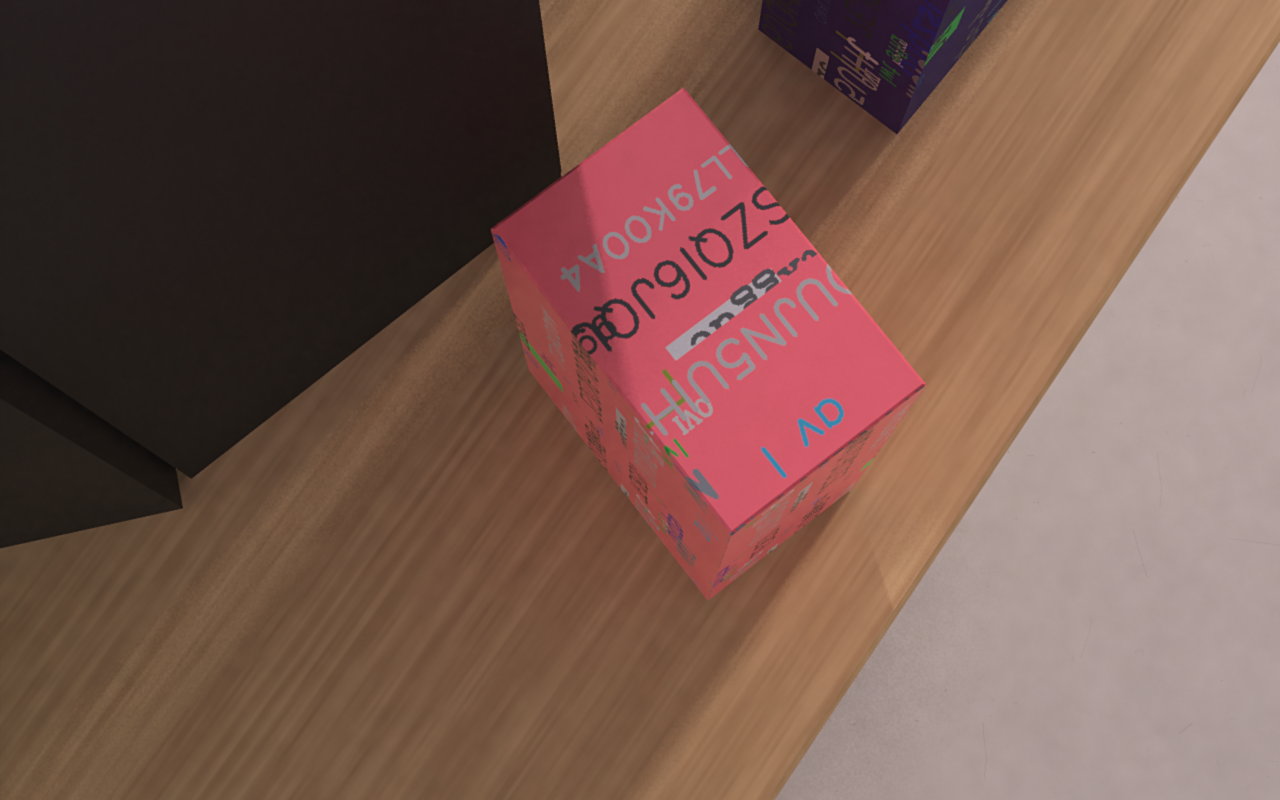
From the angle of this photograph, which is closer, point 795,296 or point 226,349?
point 795,296

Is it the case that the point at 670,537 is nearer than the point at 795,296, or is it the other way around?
the point at 795,296

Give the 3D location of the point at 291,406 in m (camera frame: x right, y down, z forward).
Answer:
(-0.116, 0.002, 0.637)

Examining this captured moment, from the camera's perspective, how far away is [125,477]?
0.56 meters

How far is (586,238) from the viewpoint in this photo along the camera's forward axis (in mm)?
474

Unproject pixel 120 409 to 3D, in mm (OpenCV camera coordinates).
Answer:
(-144, 3, 532)

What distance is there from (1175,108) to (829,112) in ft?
0.39

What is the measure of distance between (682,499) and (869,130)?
20.8cm

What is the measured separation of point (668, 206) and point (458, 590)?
197 millimetres

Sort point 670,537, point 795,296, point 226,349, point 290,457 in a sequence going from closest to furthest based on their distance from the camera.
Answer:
1. point 795,296
2. point 226,349
3. point 670,537
4. point 290,457

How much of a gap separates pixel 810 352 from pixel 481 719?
20.9 centimetres

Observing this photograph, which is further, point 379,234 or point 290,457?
point 290,457

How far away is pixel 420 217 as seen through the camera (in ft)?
1.88

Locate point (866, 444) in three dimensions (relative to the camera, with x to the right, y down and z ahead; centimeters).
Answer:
(5.9, 1.2, 50.4)

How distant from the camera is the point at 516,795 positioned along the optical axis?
0.61 meters

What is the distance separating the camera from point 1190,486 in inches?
60.71

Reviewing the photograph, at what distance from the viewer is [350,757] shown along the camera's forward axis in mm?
615

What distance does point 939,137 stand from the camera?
2.150ft

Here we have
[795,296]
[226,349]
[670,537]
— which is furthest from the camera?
[670,537]

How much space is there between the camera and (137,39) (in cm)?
37.0

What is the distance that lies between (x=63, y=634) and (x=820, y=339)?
292 millimetres

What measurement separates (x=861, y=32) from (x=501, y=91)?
0.13 m

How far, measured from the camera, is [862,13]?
591mm
